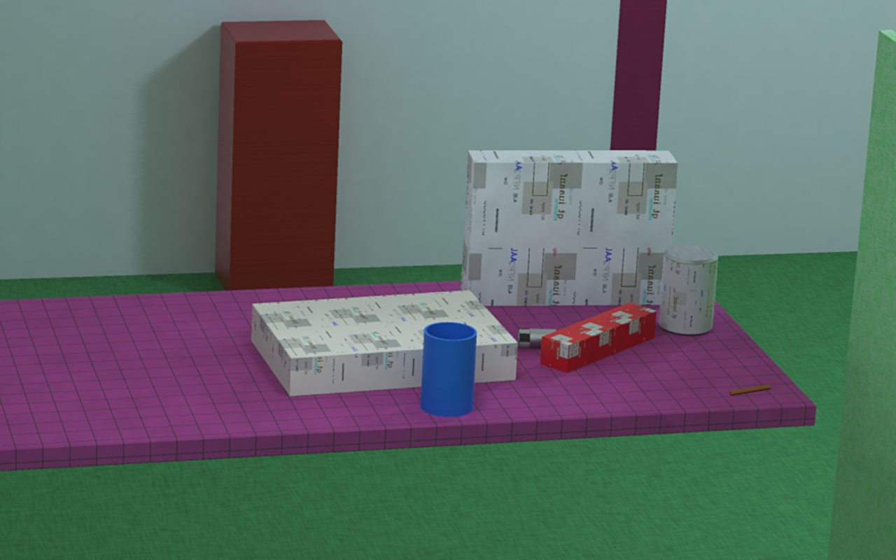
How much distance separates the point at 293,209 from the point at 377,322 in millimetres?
2338

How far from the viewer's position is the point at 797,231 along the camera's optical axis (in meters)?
6.882

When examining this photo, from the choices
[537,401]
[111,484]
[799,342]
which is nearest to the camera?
[537,401]

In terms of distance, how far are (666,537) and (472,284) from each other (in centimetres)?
124.5

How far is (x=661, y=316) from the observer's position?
4.260 m

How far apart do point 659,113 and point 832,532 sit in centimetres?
213.0

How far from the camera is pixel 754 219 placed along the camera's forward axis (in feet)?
22.468

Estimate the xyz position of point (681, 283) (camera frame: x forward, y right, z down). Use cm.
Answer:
(422.1, 31.7, 0.4)

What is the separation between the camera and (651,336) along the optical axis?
422.8cm

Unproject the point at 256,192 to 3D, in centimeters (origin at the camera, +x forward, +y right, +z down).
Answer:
(637.4, -39.3, -18.0)

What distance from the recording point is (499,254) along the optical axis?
169.26 inches

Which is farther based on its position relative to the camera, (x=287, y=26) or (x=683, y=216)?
(x=683, y=216)

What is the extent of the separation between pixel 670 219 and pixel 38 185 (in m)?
2.424

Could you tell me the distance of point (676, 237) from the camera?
22.374ft

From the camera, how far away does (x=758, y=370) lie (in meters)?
4.138

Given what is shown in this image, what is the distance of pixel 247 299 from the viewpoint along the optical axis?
4.304 m

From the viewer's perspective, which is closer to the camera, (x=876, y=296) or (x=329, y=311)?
(x=329, y=311)
